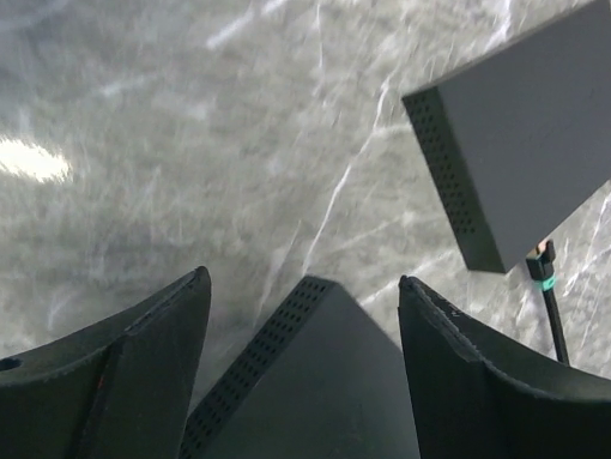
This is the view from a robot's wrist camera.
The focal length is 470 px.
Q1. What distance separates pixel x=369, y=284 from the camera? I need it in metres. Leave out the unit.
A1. 0.219

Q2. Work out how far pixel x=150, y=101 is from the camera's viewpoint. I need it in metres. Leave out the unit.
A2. 0.171

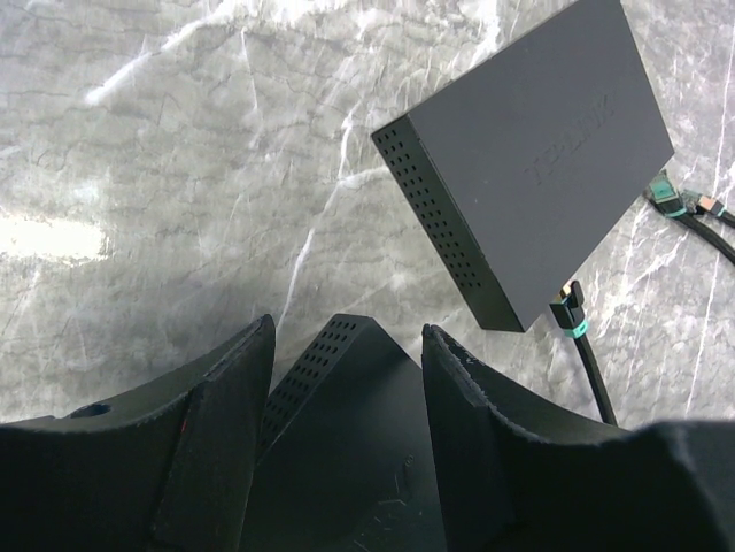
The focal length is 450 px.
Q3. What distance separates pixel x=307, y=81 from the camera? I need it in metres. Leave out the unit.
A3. 0.165

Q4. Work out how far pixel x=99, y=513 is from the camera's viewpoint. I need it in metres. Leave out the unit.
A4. 0.058

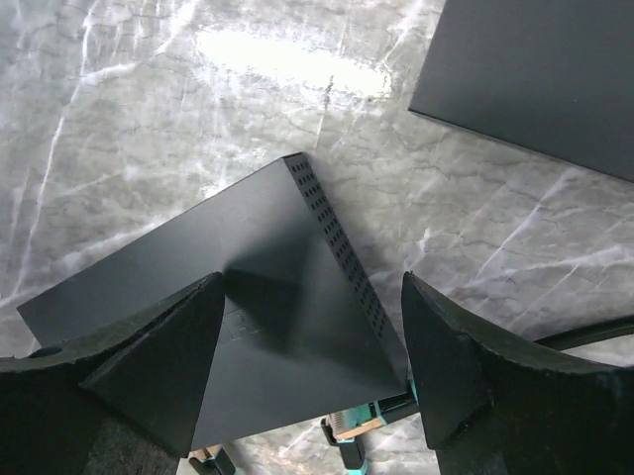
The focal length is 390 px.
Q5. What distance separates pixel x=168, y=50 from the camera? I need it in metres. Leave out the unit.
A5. 0.159

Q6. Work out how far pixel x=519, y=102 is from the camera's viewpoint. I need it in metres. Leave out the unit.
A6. 0.112

